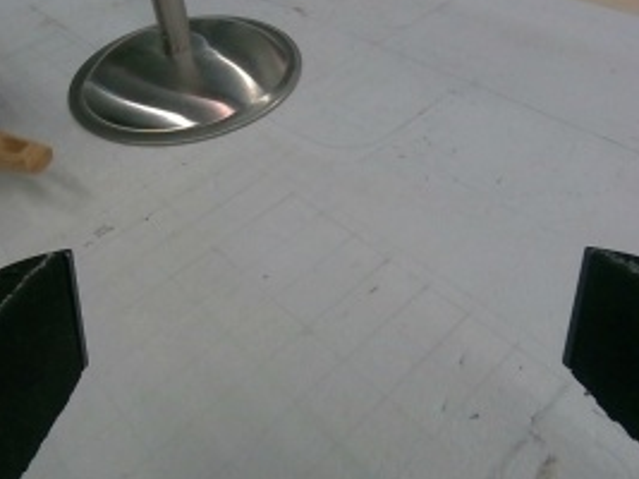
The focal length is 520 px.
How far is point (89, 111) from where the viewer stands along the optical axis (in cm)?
29.7

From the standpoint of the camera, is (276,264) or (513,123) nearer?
(276,264)

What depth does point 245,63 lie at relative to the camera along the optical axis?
1.052 ft

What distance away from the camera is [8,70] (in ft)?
1.12

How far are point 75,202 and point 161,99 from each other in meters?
0.09

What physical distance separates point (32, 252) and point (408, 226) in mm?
170

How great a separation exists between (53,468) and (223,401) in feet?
0.20

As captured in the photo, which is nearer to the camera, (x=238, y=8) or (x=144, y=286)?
(x=144, y=286)

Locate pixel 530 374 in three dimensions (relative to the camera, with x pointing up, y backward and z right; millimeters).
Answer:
(-47, -186, 72)

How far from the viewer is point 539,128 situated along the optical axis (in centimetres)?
27.8

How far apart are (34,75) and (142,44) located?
0.08 m

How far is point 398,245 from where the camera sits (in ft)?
0.74

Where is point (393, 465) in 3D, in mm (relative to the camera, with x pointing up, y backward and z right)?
(-71, -165, 23)

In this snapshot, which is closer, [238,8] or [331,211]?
[331,211]

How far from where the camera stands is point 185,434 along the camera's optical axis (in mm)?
171

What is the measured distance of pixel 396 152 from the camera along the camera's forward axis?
0.27 metres

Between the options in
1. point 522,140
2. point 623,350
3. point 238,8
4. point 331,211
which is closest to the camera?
point 623,350

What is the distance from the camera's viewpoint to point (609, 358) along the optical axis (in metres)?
0.09

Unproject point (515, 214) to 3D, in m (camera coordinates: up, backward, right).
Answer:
(0.011, -0.237, 0.085)

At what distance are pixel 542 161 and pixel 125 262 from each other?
20.0 cm

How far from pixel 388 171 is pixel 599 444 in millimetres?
142

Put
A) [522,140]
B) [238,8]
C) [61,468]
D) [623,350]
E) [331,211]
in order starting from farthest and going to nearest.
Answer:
[238,8], [522,140], [331,211], [61,468], [623,350]

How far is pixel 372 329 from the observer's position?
198mm
